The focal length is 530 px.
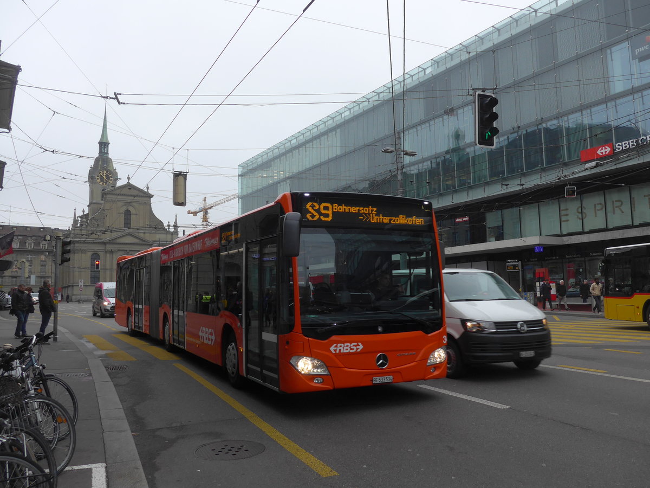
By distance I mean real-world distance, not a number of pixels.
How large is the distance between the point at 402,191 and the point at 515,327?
11.7 metres

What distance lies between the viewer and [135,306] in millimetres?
17609

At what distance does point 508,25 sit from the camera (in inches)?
1341

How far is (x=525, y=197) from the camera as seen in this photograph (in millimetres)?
34625

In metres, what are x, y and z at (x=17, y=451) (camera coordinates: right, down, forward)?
(-2.03, 1.37, 3.51)

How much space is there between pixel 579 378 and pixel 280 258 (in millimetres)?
5212

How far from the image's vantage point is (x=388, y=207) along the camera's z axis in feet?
23.4

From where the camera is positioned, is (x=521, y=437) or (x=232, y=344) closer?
(x=521, y=437)

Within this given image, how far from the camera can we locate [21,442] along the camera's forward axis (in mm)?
3570

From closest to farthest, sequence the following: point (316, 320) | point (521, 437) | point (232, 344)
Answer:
1. point (521, 437)
2. point (316, 320)
3. point (232, 344)

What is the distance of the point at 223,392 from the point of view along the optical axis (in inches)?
315

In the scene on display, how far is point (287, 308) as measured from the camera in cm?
629

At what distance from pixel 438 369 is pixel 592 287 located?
21716 millimetres

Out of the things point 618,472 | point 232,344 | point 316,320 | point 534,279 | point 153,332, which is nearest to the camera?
point 618,472

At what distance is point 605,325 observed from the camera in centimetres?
1998

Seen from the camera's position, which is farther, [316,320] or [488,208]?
[488,208]

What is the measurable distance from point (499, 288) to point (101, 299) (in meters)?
30.7

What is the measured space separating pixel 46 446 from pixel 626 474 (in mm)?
4410

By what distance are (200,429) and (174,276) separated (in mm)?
6950

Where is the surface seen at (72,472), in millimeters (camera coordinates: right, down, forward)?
(-2200, 1987, 4645)

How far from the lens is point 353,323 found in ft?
21.0

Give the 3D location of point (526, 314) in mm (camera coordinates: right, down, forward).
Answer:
(3237, 1137, 8562)
